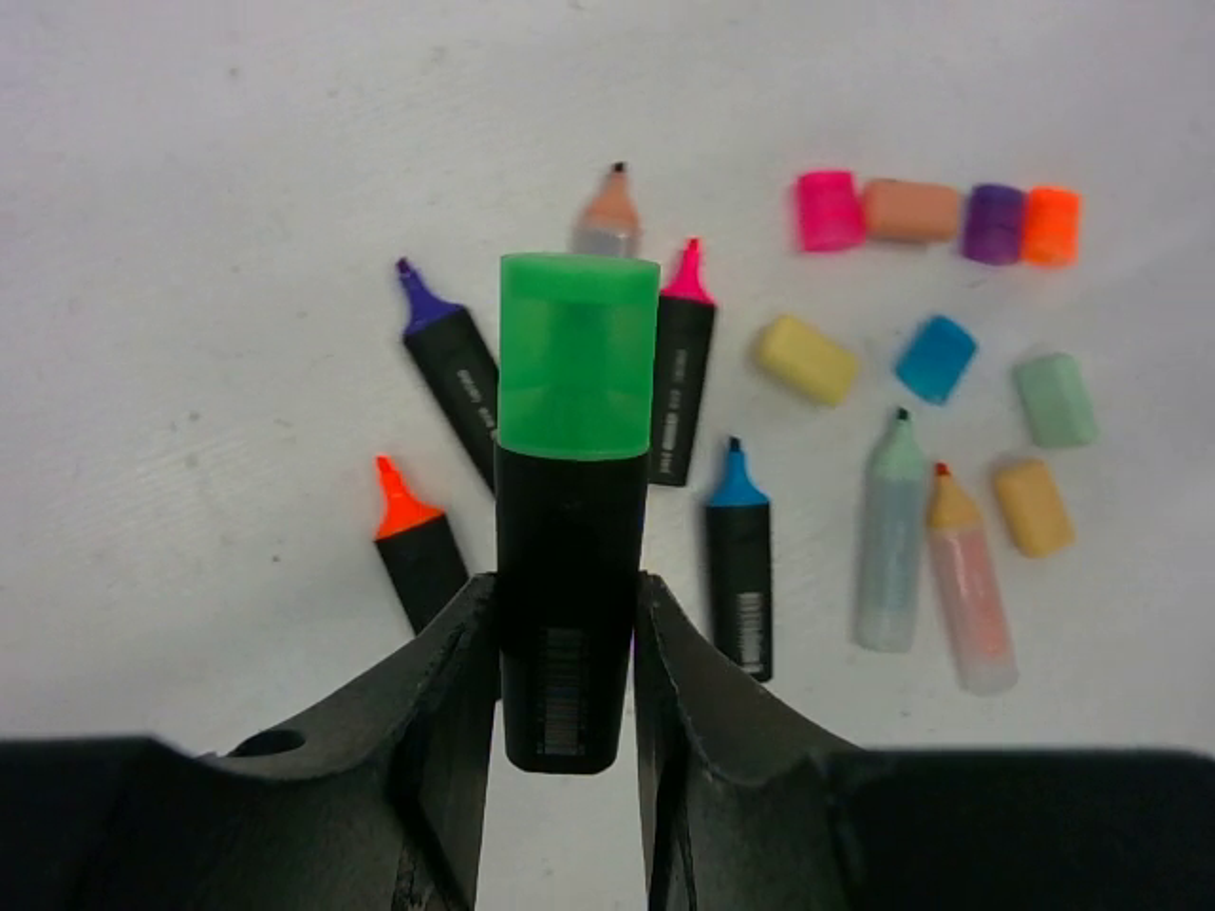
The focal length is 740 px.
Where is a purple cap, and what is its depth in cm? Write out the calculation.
Pixel: (997, 207)
Edge pixels: (989, 262), (998, 185)
Apparent size = √((998 - 989)² + (262 - 185)²) = 78 px
Actual size ≈ 3.3 cm
Distance from the camera = focal length × actual size / apparent size = 740 × 3.3 / 78 = 31.3 cm
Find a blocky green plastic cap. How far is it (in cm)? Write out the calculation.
Pixel: (579, 314)
Edge pixels: (576, 460), (580, 257)
Apparent size = √((580 - 576)² + (460 - 257)²) = 203 px
Actual size ≈ 3.2 cm
Distance from the camera = focal length × actual size / apparent size = 740 × 3.2 / 203 = 11.7 cm
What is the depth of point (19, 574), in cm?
25.0
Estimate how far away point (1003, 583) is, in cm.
33.4
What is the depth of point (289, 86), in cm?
27.0
